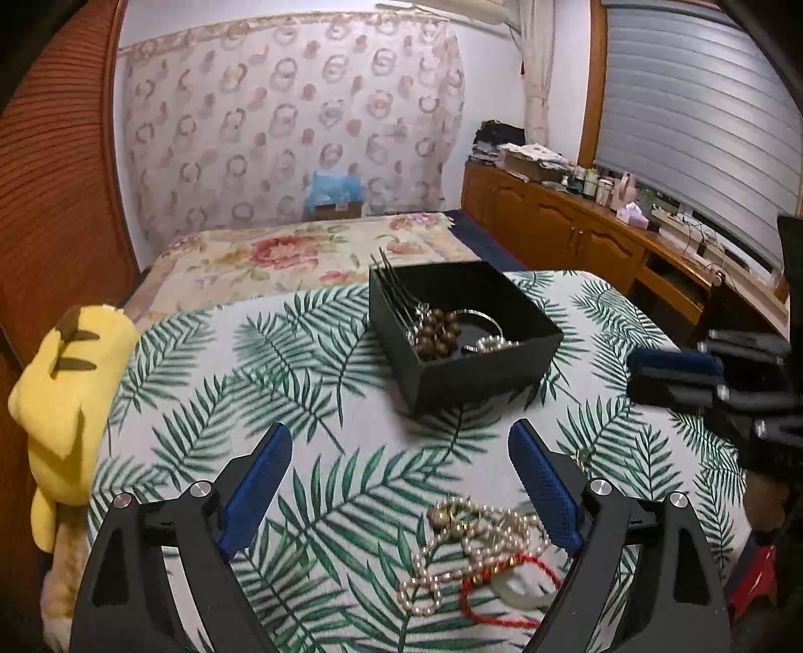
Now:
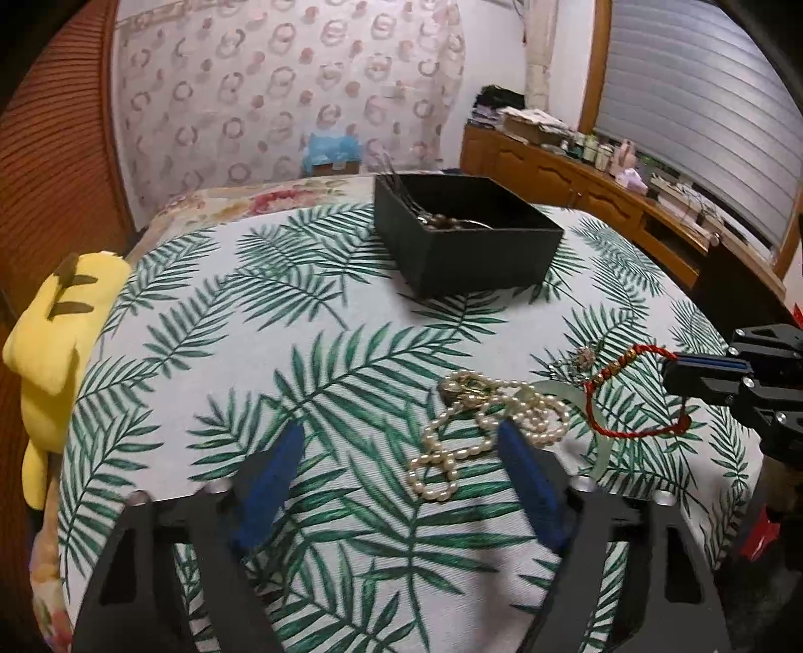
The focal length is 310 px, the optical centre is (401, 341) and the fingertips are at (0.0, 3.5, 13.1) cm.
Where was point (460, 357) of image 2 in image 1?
[451, 481]
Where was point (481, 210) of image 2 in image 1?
[480, 292]
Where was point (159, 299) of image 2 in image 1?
[161, 397]
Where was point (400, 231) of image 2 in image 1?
[393, 341]
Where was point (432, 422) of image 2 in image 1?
[421, 549]
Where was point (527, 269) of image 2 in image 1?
[523, 374]
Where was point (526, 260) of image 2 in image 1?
[522, 368]
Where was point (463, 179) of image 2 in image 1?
[461, 259]
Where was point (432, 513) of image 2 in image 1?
[419, 624]
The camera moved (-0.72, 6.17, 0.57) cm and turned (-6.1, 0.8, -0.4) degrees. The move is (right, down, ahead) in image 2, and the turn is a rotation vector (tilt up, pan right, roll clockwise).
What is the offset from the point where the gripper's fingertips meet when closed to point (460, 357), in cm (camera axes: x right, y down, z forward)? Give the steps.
In image 1: (451, 481)
Lens distortion: too large to triangulate
Depth ~ 19.0 cm
Right of the camera = (x - centre x) * depth / focal length = (460 - 401) * 19.0 / 310 = 3.6 cm
Down from the camera = (y - centre y) * depth / focal length = (357 - 341) * 19.0 / 310 = 1.0 cm
From the fingertips = (right, down, depth) - fingertips = (3.6, 1.0, 19.0) - (0.0, 3.5, 13.1) = (3.6, -2.5, 5.9) cm
Is that point where the fingertips would close? no
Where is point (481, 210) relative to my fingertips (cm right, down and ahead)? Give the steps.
In image 1: (480, 292)
Lens distortion: too large to triangulate
Depth ~ 30.7 cm
Right of the camera ~ 8.7 cm
Down from the camera ~ -14.3 cm
From the fingertips = (right, down, depth) - fingertips = (8.7, -14.3, 30.7) - (0.0, 3.5, 13.1) = (8.7, -17.8, 17.6) cm
Is that point where the fingertips would close? no
